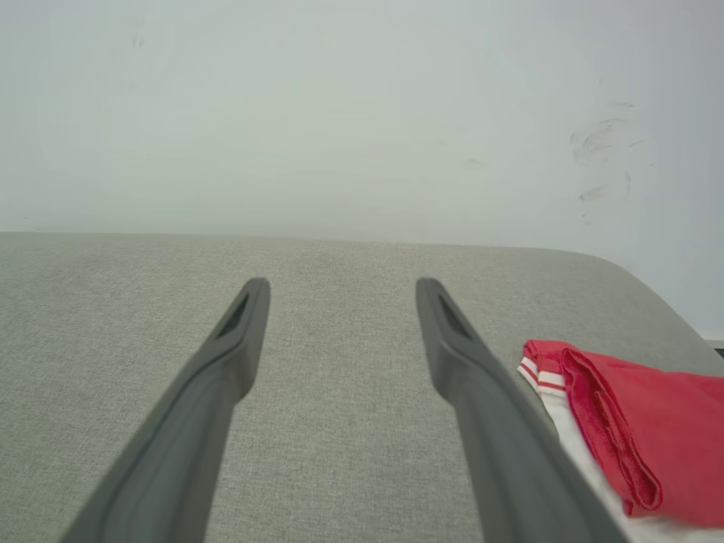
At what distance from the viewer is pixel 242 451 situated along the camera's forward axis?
0.796 feet

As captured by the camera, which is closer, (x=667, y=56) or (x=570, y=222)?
(x=667, y=56)

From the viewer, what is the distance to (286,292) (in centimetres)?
39.1

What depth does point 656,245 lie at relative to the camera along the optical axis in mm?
680

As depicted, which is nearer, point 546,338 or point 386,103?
point 546,338

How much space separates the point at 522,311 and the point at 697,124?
0.486 meters

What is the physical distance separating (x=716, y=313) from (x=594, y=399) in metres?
0.718

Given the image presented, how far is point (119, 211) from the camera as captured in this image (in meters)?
0.709

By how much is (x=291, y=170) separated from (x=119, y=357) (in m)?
0.437

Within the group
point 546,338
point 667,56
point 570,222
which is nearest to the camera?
point 546,338

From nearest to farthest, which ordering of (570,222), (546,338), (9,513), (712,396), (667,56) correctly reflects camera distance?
(9,513) → (712,396) → (546,338) → (667,56) → (570,222)

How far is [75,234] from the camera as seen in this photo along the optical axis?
52.7 centimetres

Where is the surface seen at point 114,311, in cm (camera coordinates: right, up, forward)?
(-24.8, -4.1, 35.1)

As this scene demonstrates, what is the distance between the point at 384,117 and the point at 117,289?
458 millimetres

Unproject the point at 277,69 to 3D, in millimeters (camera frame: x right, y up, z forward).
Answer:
(-132, 319, 564)

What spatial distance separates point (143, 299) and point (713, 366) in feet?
1.820

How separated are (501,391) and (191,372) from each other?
62 millimetres

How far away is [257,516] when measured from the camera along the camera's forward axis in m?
0.213

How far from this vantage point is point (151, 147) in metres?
0.638

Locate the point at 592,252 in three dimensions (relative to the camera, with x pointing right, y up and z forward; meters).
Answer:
(0.421, 0.035, 0.694)

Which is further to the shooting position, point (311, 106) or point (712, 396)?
point (311, 106)

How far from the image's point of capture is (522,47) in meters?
0.538

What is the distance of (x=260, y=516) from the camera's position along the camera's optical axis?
21.3 cm
